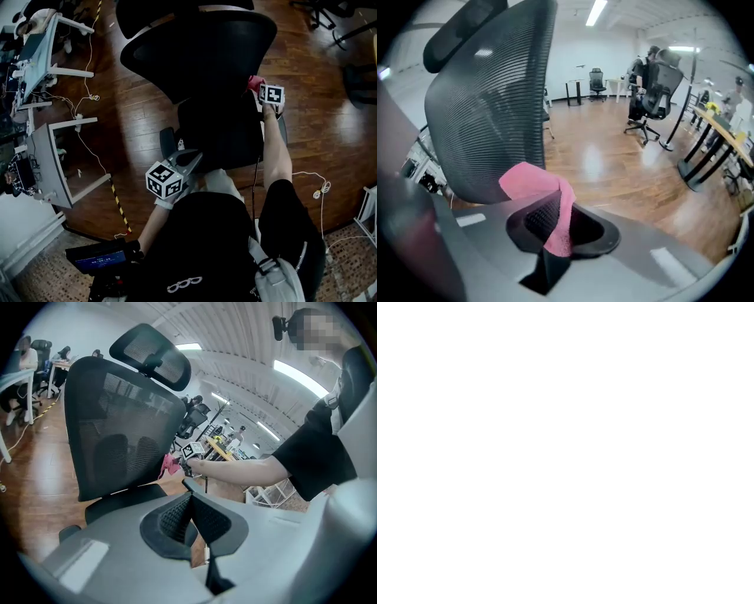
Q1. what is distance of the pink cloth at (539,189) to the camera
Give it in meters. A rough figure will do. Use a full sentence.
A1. From the lens, the pink cloth at (539,189) is about 0.1 m away.

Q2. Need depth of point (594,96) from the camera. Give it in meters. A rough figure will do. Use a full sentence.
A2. The estimated depth of point (594,96) from the camera is 3.0 m.

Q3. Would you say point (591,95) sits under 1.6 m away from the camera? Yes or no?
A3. No.

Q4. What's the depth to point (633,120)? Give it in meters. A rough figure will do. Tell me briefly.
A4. The picture puts point (633,120) at a depth of 1.5 m.

